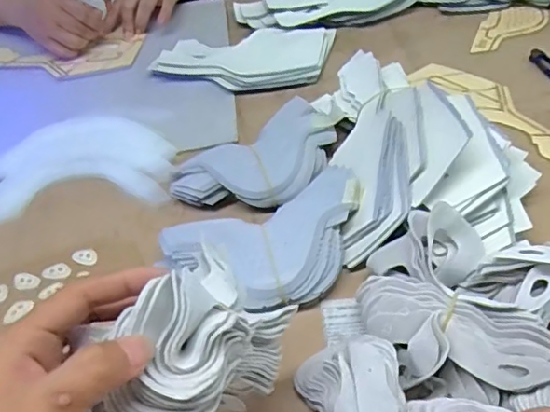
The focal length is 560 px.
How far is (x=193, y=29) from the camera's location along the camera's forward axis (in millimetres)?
752

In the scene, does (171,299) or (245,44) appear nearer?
(171,299)

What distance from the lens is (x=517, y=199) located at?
480 mm

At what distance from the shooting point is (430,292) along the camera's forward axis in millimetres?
405

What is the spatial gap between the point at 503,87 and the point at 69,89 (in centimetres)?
51.4

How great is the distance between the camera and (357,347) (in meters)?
0.373

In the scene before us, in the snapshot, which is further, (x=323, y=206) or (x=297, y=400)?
(x=323, y=206)

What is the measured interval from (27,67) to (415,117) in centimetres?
50.9

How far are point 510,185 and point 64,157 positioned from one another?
43.6 centimetres

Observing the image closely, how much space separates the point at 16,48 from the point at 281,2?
356 mm

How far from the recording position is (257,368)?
1.074 feet

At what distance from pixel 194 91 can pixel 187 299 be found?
454 mm

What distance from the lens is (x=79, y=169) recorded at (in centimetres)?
58.3

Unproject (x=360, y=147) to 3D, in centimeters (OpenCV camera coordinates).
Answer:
(8.0, -5.5, 52.6)

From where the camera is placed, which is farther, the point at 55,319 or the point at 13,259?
the point at 13,259

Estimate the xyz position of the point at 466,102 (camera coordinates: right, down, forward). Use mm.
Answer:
(174, -94, 510)

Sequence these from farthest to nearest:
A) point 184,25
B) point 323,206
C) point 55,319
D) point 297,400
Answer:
1. point 184,25
2. point 323,206
3. point 297,400
4. point 55,319

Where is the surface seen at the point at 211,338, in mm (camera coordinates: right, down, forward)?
(-28, 59, 251)

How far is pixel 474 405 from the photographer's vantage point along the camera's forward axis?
0.326m

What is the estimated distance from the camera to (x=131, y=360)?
23.6 cm

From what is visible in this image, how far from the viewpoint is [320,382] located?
0.395m

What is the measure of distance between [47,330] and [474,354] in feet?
0.911

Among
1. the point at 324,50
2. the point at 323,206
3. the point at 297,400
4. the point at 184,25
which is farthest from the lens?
the point at 184,25
